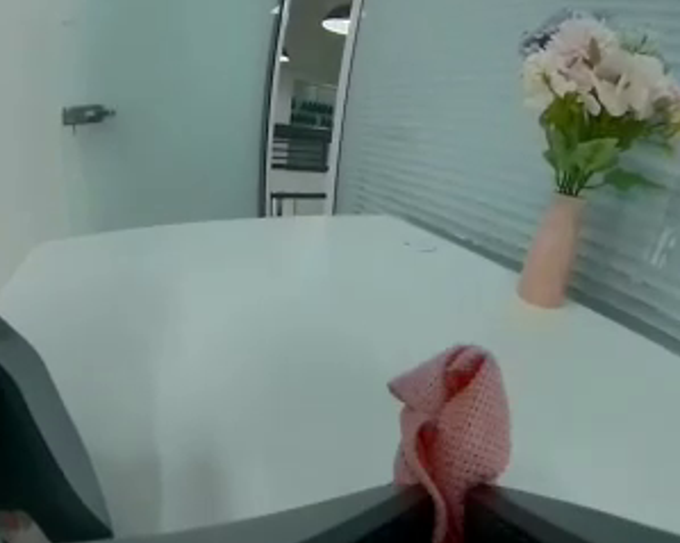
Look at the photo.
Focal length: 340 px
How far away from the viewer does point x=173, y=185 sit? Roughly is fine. 1638 millimetres
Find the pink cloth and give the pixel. x=458, y=403
